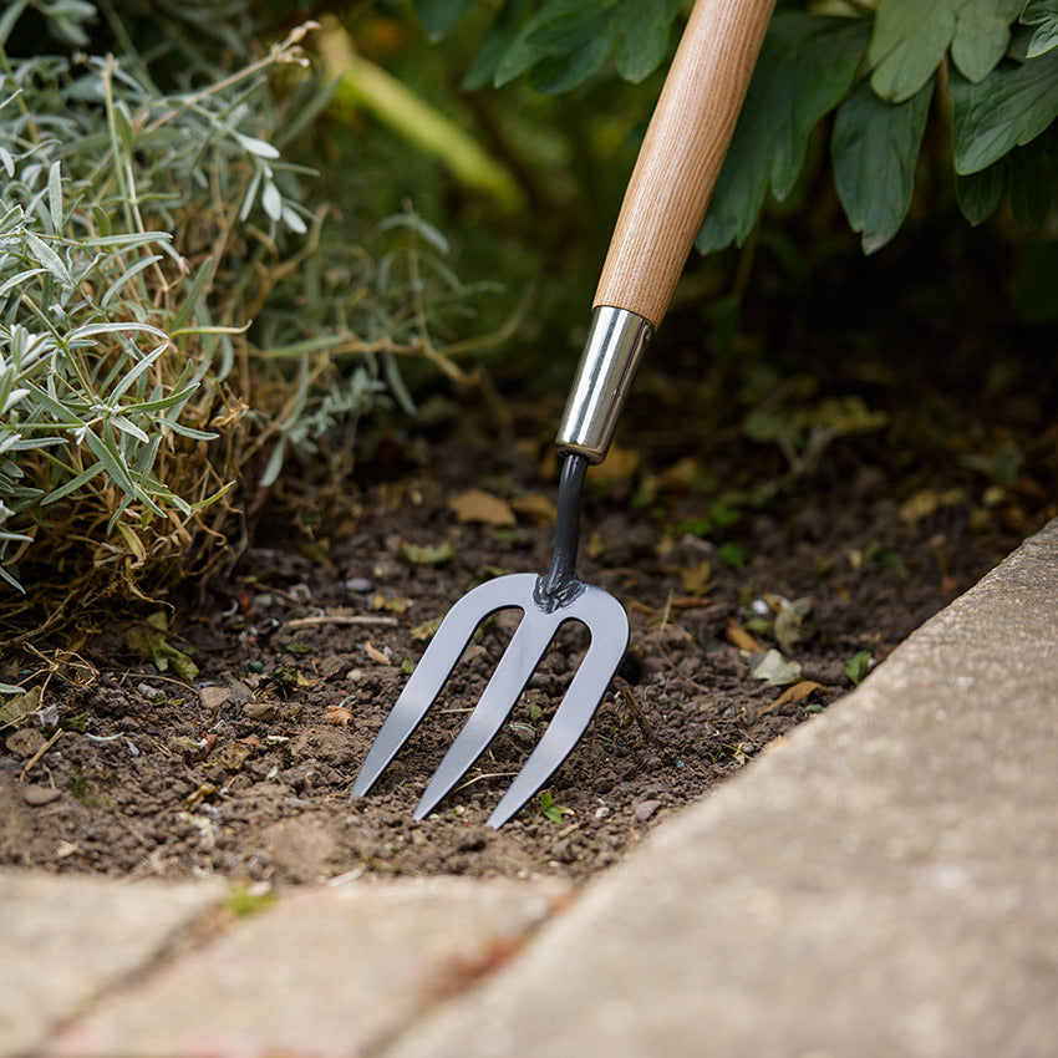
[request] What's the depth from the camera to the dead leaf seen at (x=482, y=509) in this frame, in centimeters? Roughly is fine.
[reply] 89 cm from the camera.
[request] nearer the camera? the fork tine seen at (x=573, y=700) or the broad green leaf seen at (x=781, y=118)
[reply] Should be the fork tine.
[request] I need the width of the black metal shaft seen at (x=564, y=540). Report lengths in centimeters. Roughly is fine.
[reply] Approximately 1 cm.
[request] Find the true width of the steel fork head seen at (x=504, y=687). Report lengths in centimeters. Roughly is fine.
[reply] Something like 8 cm.
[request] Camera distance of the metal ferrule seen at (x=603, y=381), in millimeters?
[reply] I'd estimate 714 mm.
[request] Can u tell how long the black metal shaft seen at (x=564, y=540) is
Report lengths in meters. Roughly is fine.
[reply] About 0.07 m, I think.
